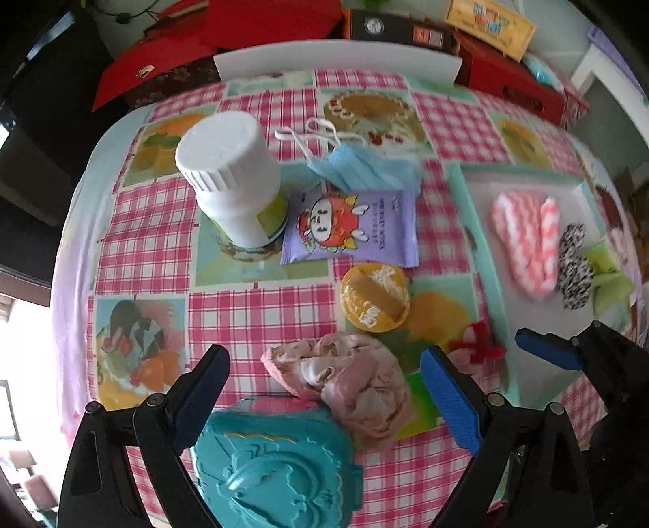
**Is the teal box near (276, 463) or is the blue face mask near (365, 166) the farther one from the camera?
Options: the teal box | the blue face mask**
the blue face mask

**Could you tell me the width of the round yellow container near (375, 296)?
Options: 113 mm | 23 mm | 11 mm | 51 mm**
51 mm

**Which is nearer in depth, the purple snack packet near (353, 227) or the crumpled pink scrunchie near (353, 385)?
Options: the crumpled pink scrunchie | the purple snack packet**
the crumpled pink scrunchie

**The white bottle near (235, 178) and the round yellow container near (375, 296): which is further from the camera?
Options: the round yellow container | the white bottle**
the round yellow container

